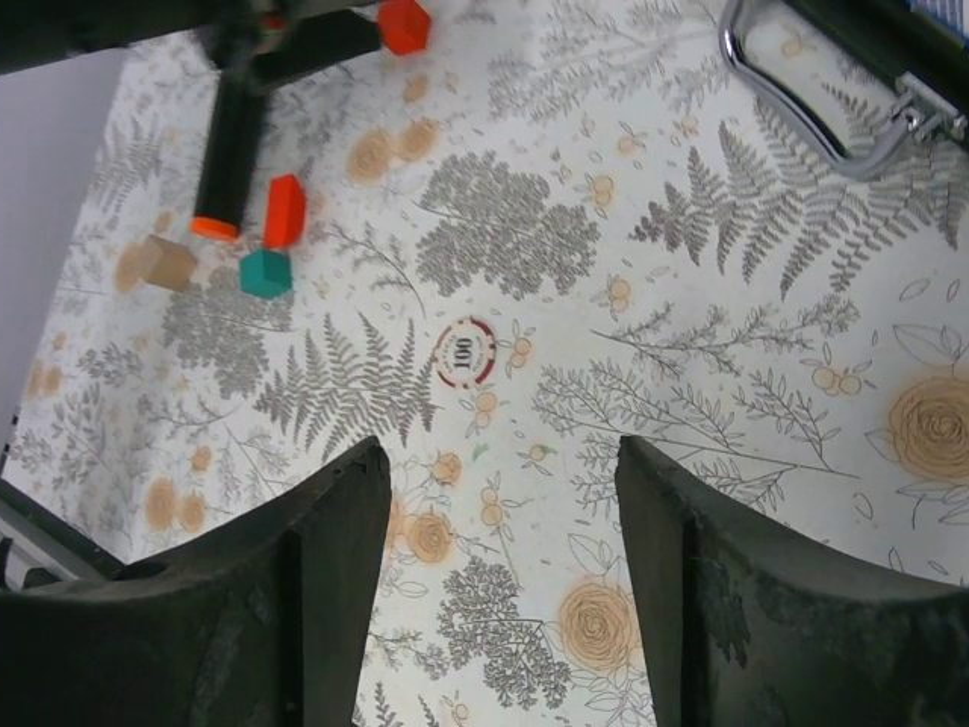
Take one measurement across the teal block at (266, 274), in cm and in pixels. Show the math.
Real size ≈ 3.4 cm
Edge pixels: (239, 274), (291, 274)
Size in the image = 291 − 239 = 52 px
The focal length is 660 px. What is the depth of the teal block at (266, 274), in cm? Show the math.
Depth = focal length × real size ÷ size in the image = 660 × 3.4 ÷ 52 = 43.2 cm
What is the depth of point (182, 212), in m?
0.549
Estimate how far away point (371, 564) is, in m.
0.129
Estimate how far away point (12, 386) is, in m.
0.709
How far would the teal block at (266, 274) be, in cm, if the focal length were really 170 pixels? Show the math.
Depth = focal length × real size ÷ size in the image = 170 × 3.4 ÷ 52 = 11.1 cm
